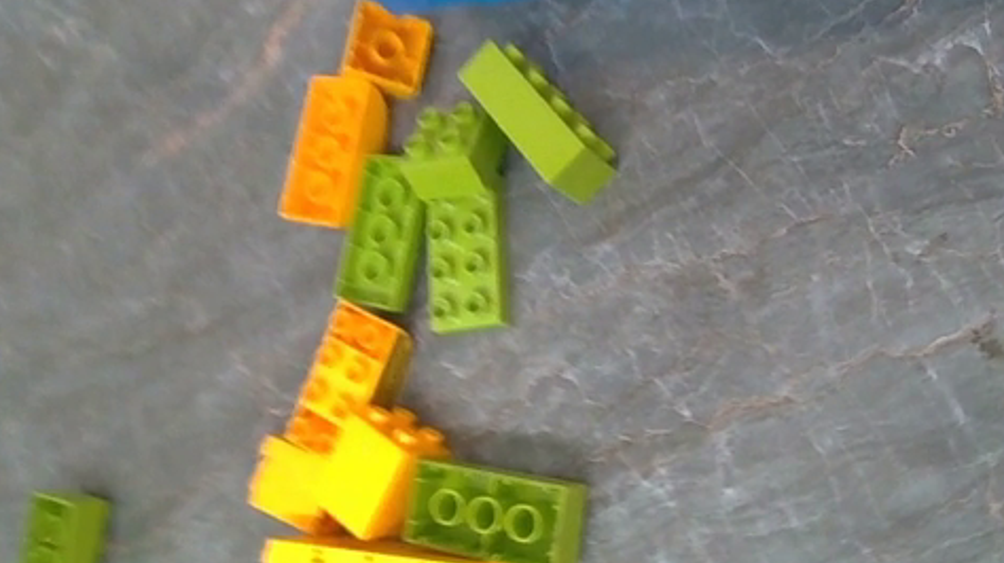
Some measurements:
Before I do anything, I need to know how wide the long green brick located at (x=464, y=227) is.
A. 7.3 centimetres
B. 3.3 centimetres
B
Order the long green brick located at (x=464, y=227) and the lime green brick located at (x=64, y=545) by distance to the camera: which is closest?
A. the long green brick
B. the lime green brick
A
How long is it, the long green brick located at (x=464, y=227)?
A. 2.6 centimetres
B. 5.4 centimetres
B
